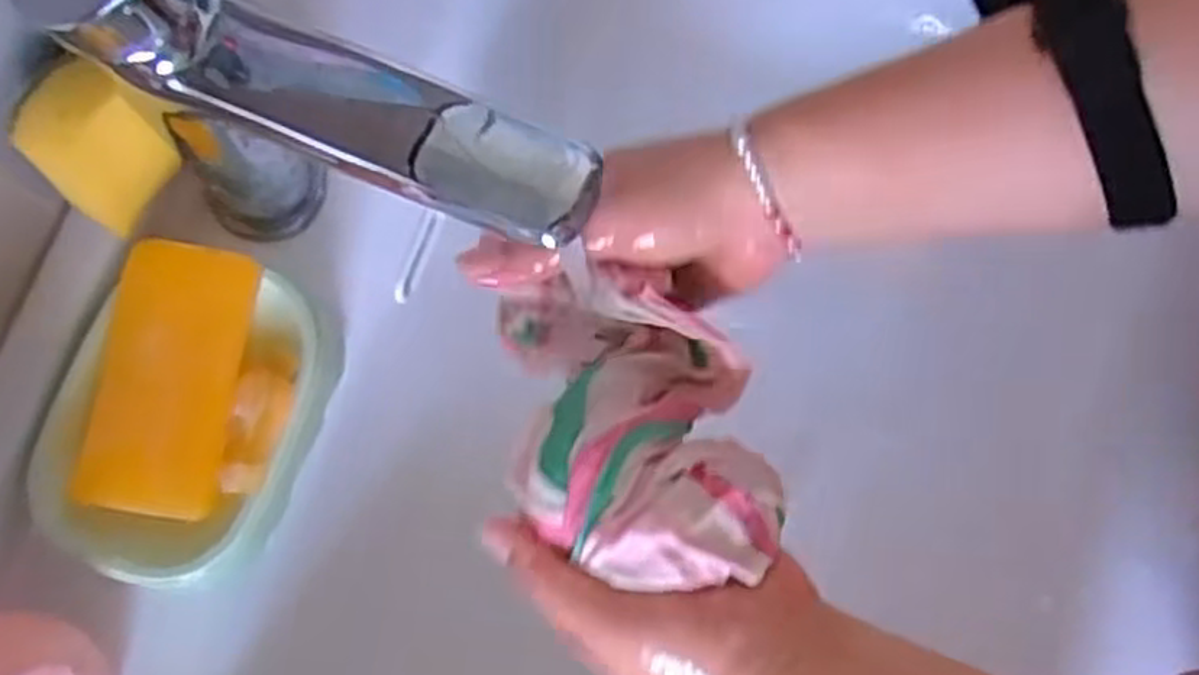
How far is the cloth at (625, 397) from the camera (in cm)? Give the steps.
Opposite edges: (579, 243), (581, 566)
Actual span: about 12.6 cm
Span in the image = sqrt((581 - 579)^2 + (566 - 243)^2) = 323 px
Focal length: about 1040 px
Depth = focal length * actual span / span in the image = 1040 * 12.6 / 323 = 40.6 cm
